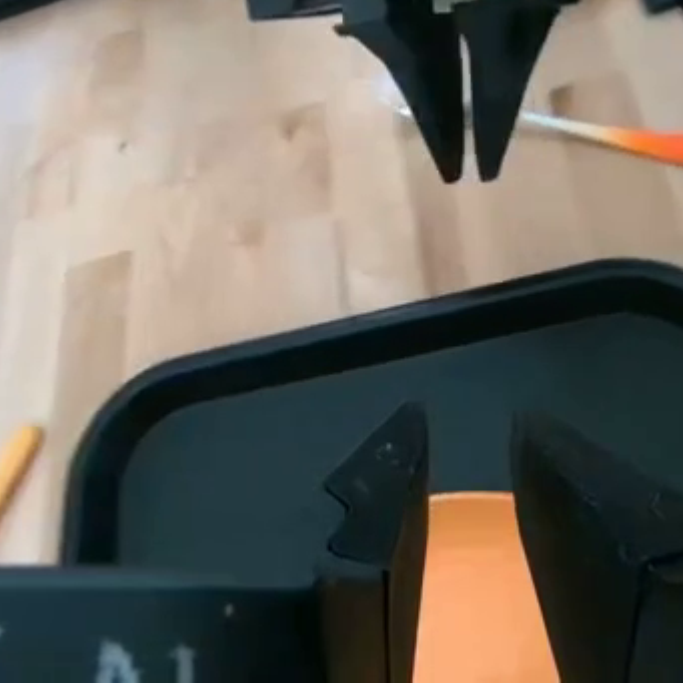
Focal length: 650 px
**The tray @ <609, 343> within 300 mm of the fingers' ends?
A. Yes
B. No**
A.

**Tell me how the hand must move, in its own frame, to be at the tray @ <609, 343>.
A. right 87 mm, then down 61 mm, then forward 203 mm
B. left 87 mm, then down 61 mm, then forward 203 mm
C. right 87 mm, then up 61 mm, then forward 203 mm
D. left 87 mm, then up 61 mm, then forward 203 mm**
A.

